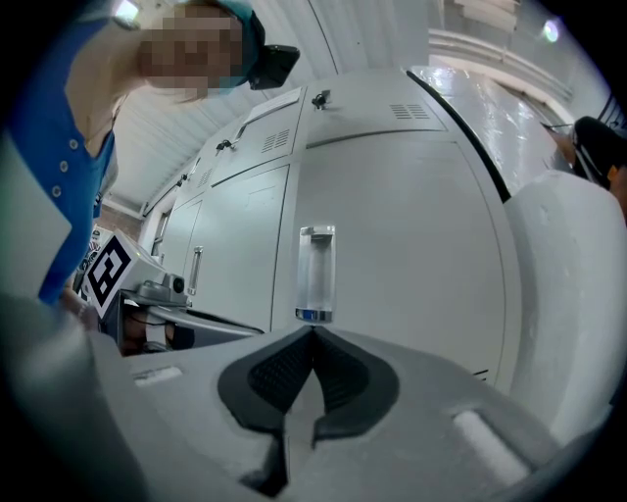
depth from camera for the point at x=211, y=207
In cm, please. Roughly is fine. Answer: 32 centimeters.
What distance is the point at x=434, y=229 from the camera at? In cm, please. Roughly is fine. Answer: 14 centimeters.
Estimate depth: the point at x=235, y=307. In cm, please. Roughly is fine. Answer: 21 centimeters.
From this vantage point, how far off is the point at x=327, y=270? In cm, please. Roughly is fine. Answer: 18 centimeters.
Depth to the point at x=275, y=283, please. In cm, please. Roughly is fine. Answer: 20 centimeters.
Estimate the camera's range to the point at x=299, y=283. In cm, please. Roughly is fine. Answer: 19 centimeters.
Along the viewing direction, how far away is the point at x=308, y=126? In cm, please. Roughly is fine. Answer: 27 centimeters.
